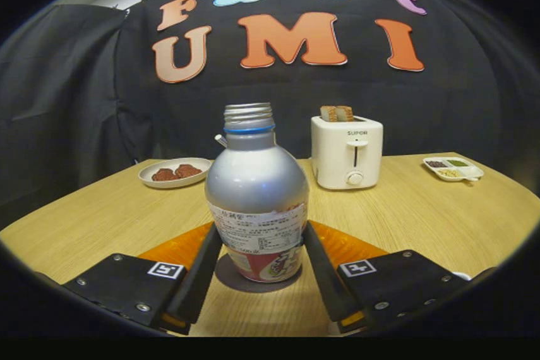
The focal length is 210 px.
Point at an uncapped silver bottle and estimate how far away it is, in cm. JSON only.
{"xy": [257, 188], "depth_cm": 9.9}
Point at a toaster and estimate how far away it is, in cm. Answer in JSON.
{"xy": [347, 152], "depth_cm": 36.2}
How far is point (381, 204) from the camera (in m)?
0.305
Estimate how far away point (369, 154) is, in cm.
34.5
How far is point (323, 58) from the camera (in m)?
0.637
